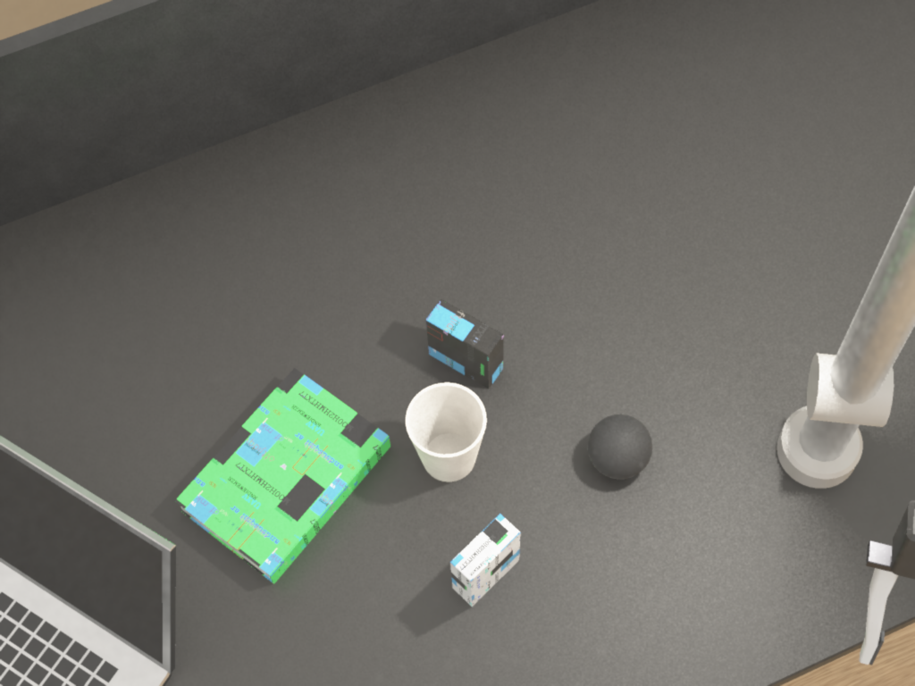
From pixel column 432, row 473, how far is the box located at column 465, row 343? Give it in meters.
Pixel column 432, row 473 and the box located at column 465, row 343 are 0.14 metres apart.
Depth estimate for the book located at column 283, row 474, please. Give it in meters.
The book located at column 283, row 474 is at a depth of 1.51 metres.
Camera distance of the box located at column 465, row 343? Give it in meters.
From the viewpoint of this photo, the box located at column 465, row 343 is 1.51 metres away.
